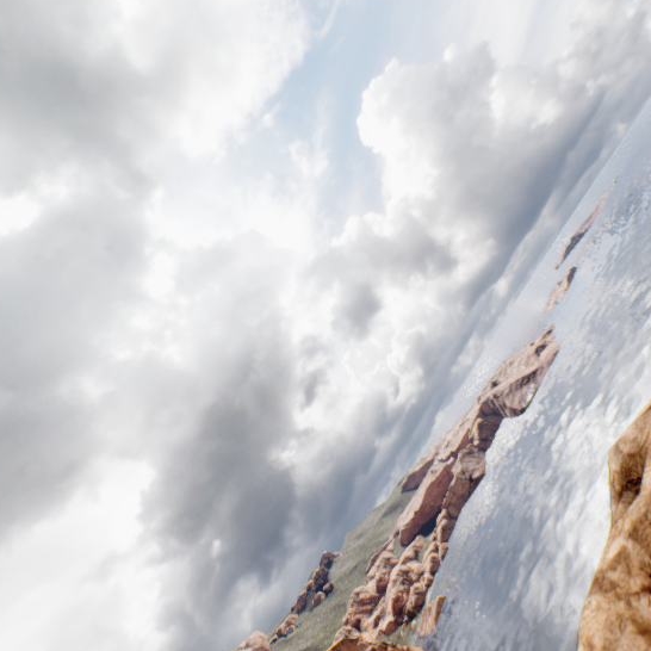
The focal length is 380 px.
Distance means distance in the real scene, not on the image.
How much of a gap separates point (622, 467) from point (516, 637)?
8158cm

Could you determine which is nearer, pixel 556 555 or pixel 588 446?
pixel 556 555

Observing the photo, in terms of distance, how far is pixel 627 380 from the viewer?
79886 millimetres

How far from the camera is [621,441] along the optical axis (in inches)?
208

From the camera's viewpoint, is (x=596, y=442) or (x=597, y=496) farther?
(x=596, y=442)

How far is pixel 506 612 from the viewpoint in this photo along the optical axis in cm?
7312

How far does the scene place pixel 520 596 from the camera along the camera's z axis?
71.5m

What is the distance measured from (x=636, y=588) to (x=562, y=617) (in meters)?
73.0

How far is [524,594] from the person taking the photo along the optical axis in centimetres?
7083

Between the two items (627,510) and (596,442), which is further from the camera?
(596,442)

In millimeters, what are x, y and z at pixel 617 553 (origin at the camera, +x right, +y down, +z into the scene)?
(2929, 2294, 4141)

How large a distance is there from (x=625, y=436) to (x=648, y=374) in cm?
8800

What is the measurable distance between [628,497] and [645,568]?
1.25 meters

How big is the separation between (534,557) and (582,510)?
13996 mm

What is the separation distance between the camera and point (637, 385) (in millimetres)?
75098

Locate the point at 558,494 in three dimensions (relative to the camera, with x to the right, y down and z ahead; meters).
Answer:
(45.90, 33.20, 80.18)

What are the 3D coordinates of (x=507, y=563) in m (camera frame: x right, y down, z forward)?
(37.41, 49.26, 84.15)

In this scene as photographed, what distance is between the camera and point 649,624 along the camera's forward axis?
3360 mm

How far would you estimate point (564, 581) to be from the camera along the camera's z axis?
6191cm

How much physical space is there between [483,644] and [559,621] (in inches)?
940

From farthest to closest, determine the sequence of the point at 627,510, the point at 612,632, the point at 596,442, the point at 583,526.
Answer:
the point at 596,442 > the point at 583,526 > the point at 627,510 > the point at 612,632

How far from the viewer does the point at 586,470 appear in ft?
247

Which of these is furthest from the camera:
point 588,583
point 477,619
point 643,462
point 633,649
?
point 477,619
